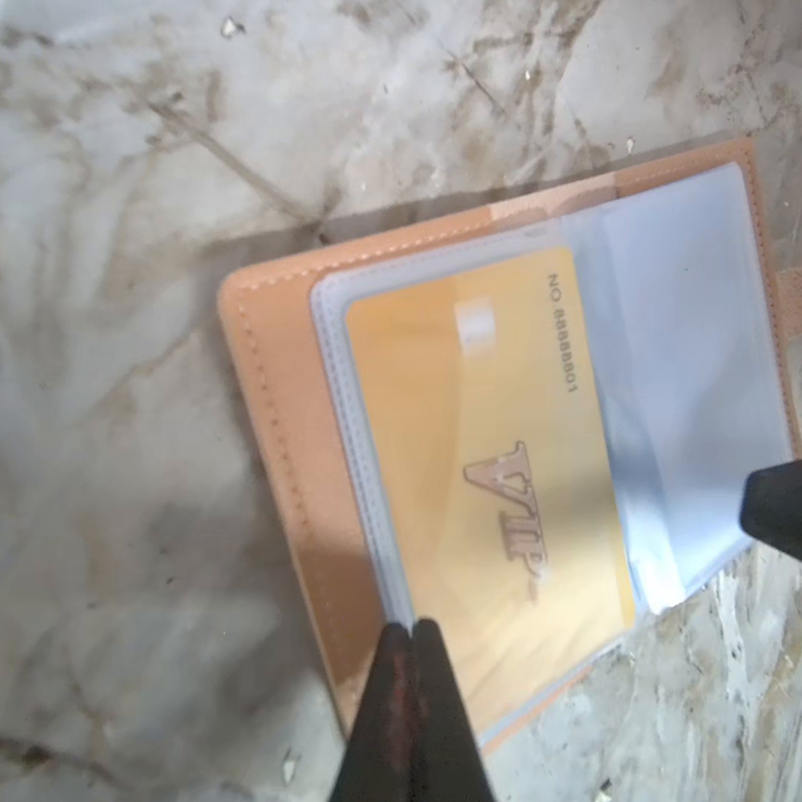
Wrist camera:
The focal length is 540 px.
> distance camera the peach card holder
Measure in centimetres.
13.1
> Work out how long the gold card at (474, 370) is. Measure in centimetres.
8.5
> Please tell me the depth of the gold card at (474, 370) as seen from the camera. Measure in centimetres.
10.6
